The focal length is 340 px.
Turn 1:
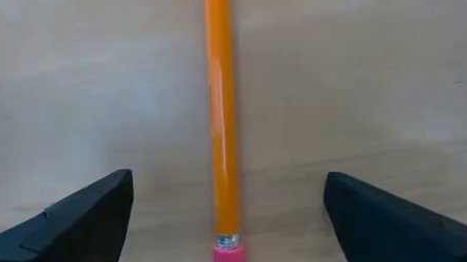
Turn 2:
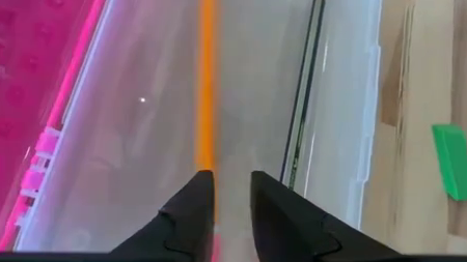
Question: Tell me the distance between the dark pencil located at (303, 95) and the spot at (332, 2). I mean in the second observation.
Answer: About 0.067 meters.

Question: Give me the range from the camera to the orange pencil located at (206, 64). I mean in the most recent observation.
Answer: About 0.183 meters.

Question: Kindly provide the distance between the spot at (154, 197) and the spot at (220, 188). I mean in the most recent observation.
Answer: About 0.033 meters.

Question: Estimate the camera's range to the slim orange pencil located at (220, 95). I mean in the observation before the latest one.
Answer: About 0.104 meters.

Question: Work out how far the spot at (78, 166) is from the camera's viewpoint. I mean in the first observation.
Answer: About 0.111 meters.

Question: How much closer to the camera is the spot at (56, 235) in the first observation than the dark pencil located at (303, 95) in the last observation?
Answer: 0.139 meters.

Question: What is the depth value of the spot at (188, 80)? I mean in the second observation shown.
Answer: About 0.177 meters.

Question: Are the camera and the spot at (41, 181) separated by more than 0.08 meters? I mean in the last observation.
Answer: Yep.

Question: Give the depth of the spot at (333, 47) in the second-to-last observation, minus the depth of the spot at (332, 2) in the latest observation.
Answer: -0.113 meters.

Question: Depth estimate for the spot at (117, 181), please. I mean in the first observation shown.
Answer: About 0.091 meters.

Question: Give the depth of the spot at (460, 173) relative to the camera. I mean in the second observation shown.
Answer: About 0.225 meters.

